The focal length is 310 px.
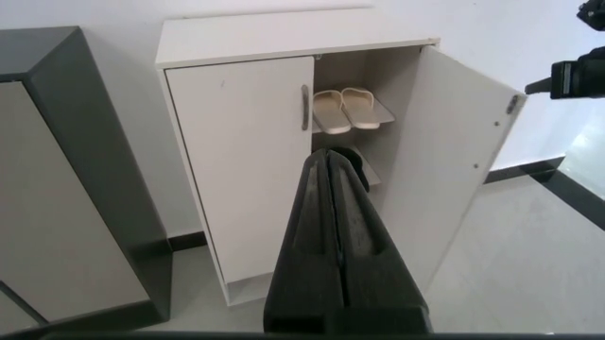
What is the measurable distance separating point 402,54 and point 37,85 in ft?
2.08

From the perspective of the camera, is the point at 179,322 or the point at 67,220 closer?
the point at 67,220

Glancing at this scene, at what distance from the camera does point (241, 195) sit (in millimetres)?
655

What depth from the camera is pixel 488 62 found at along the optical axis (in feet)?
3.20

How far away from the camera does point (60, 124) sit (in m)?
0.50

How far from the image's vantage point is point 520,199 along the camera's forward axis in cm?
128.3

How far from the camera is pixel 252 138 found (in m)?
0.57

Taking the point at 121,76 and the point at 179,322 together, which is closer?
the point at 121,76

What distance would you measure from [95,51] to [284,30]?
16.18 inches

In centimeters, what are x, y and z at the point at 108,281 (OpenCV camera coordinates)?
(-44.1, 24.9, 72.5)

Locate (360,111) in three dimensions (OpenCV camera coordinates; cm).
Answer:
(14.2, -14.6, 72.9)

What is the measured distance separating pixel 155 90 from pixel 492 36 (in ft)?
3.13

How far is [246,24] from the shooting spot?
0.63 m

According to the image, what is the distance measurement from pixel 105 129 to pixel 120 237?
23.2 centimetres

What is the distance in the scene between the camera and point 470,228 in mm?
1162

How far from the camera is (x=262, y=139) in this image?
0.58 m

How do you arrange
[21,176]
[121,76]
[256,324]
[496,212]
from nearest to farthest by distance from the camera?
[21,176] → [121,76] → [256,324] → [496,212]

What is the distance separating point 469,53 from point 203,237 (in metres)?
1.03

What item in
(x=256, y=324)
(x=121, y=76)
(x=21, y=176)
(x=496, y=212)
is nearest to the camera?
(x=21, y=176)

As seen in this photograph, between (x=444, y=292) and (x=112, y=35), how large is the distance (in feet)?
3.75

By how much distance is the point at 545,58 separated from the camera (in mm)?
1028

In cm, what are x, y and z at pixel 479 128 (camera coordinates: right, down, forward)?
(29.7, -7.5, 51.3)

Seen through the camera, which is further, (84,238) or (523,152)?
(523,152)
